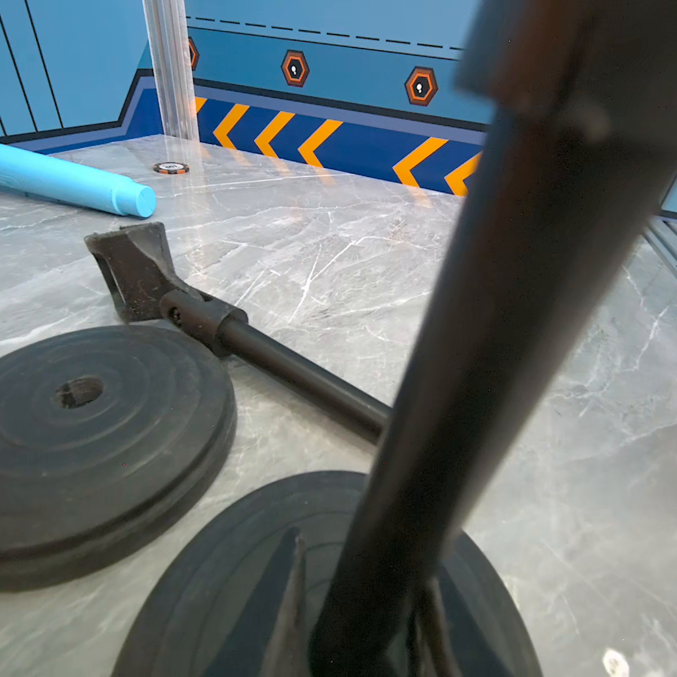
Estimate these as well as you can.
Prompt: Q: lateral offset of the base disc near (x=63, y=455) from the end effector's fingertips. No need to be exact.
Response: That's 10 cm to the left.

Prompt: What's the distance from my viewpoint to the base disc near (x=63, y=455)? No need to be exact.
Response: That's 13 cm.

